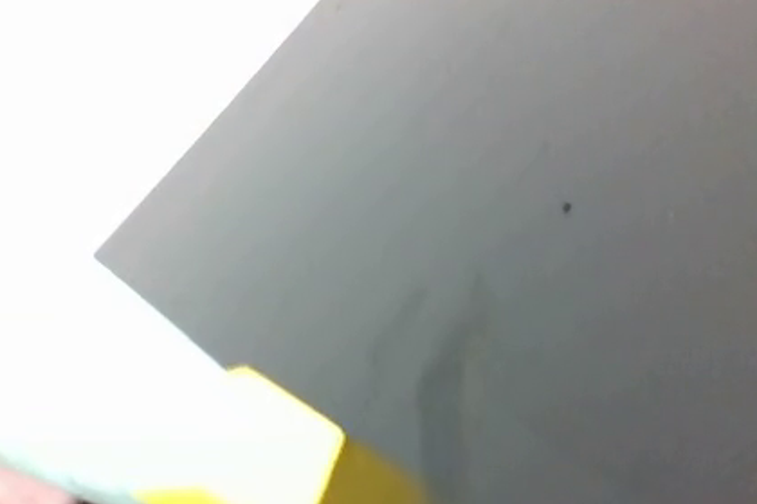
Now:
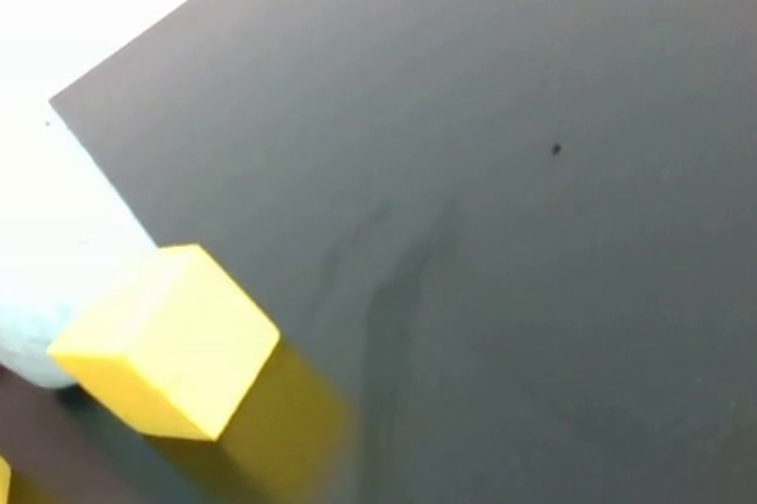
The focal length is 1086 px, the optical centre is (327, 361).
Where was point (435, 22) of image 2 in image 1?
[437, 103]
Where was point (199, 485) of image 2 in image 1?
out of view
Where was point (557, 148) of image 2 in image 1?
[567, 207]
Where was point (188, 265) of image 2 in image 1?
[247, 389]
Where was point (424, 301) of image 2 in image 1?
[468, 378]
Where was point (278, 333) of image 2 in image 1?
[342, 434]
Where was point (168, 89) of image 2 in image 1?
[208, 208]
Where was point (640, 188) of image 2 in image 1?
[649, 234]
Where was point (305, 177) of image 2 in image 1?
[342, 274]
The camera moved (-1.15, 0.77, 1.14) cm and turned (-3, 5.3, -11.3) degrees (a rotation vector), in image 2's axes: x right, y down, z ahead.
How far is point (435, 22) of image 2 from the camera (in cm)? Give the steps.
In image 1: (437, 103)
Lens distortion: small
Without the rotation = (437, 103) rotated by (3, -5.3, 11.3) degrees = (392, 62)
Shift in x = 392 - 435 = -43 px
Pixels from centre = 392 - 327 = 65 px
Depth = (focal length * move right - pixels from centre * move ahead) / shift = (1086 * (-1.15) - 65 * 1.14) / (-43) = (-1248.9 - 74.1) / (-43) = -1323 / (-43) = 30.8 cm
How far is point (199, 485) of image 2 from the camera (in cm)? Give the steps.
In image 1: out of view, so can't triangulate
Depth: about 23.5 cm
